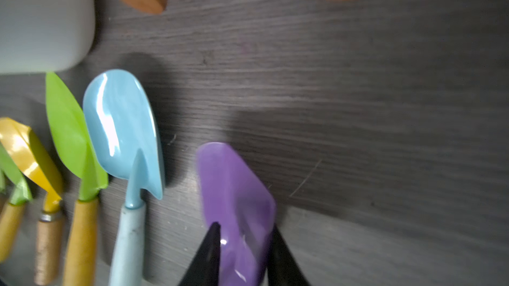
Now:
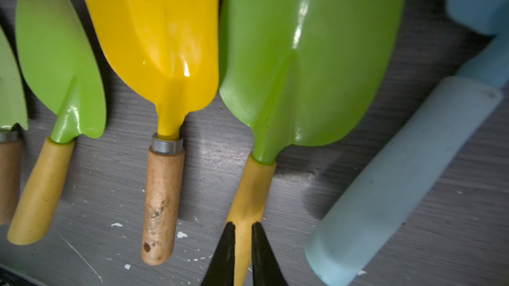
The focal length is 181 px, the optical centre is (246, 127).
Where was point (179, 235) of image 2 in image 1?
hidden
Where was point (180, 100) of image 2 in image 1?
[56, 198]
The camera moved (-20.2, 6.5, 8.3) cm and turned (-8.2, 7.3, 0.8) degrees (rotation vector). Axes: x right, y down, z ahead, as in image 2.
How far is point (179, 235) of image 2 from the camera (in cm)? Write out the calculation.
Match in image 1: hidden, so can't triangulate
Depth ≈ 15.9 cm
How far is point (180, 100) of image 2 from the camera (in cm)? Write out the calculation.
Match in image 1: (56, 198)
Lens distortion: small
Corrected for the turn = (56, 198) rotated by (8.2, -7.3, -0.8) degrees = (13, 181)
Shift in x = 13 - 180 = -167 px
Pixels from centre = 13 - 246 = -233 px
Depth = (focal length * move right - pixels from centre * move ahead) / shift = (181 * (-20.2) - (-233) * 8.3) / (-167) = (-3656.2 - (-1933.9)) / (-167) = -1722.3 / (-167) = 10.3 cm
